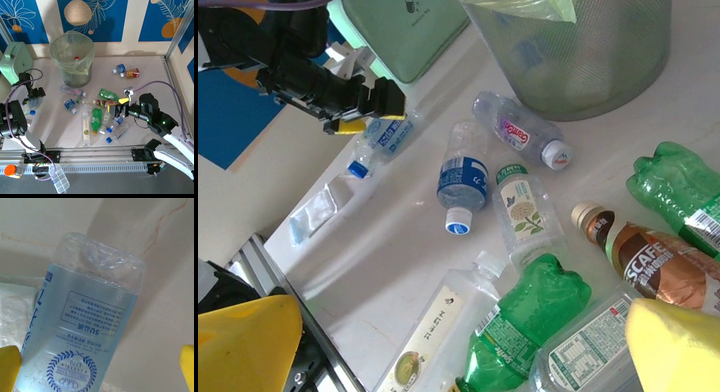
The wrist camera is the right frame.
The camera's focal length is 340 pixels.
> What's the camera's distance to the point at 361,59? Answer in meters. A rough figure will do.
0.53 meters
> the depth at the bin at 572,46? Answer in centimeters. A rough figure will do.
36 centimeters
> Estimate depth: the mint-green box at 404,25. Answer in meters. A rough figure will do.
0.67 meters
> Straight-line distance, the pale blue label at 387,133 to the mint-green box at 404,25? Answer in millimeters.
242 millimeters
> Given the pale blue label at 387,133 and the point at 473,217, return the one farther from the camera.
The pale blue label at 387,133
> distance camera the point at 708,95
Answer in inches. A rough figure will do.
15 inches
